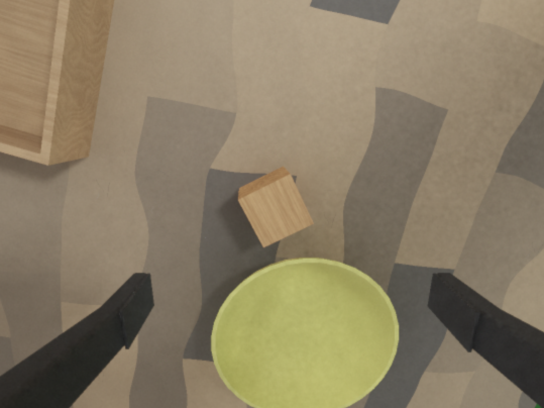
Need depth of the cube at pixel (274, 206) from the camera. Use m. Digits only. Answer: 0.210
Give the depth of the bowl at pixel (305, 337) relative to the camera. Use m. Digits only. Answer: 0.281
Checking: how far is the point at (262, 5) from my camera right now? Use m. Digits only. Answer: 0.214
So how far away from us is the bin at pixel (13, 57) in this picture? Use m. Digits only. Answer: 0.204
